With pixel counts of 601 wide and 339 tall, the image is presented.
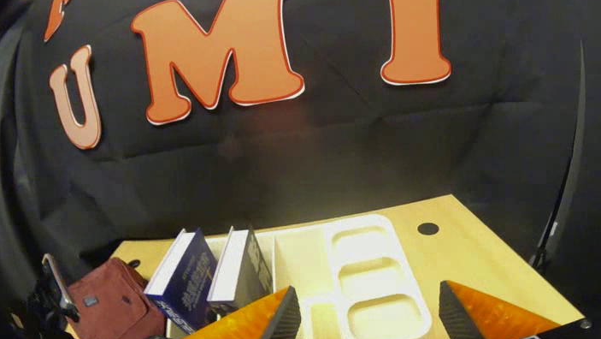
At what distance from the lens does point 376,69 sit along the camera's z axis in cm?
50.9

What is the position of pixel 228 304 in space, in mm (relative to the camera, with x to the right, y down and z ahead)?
(-82, 156, 248)

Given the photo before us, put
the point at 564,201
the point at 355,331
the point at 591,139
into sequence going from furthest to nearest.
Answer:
the point at 564,201 > the point at 591,139 > the point at 355,331

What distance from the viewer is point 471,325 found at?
0.254 ft

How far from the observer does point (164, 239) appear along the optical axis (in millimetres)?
814

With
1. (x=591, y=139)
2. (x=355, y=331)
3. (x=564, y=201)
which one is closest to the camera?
(x=355, y=331)

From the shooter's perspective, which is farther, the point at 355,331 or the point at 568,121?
the point at 568,121

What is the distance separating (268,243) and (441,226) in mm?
428

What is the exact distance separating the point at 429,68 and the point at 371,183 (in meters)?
0.346

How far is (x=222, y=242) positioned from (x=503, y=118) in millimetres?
708

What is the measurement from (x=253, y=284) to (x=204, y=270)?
0.091 meters

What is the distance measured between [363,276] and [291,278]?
0.170 metres

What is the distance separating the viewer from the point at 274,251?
42.7cm

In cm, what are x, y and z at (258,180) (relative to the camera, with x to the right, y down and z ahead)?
(-10.3, 2.9, 66.0)

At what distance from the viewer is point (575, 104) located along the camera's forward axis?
0.477 meters

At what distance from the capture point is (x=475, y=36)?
44.9 cm

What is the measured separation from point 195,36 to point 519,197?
3.290 feet

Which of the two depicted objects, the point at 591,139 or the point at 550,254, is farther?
the point at 550,254

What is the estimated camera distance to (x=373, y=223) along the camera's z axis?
41.1cm

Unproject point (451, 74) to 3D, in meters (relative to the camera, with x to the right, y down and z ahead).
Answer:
(0.323, -0.242, 0.503)

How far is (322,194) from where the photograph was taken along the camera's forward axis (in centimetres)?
68.3

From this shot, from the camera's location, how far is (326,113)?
56.4cm
